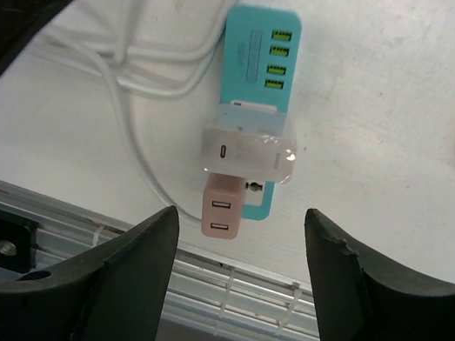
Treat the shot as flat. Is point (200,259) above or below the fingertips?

Point (200,259) appears below the fingertips in the shot.

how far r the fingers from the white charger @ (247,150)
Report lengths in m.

Estimated at 0.058 m.

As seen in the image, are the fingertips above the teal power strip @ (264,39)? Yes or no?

No.

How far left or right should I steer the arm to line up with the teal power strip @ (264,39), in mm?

About 11 mm to the right.

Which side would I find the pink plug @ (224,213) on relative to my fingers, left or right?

Left, judging by the image.

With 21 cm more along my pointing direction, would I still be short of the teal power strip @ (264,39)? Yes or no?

no

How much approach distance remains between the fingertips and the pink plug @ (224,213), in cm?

4.6 cm ahead.

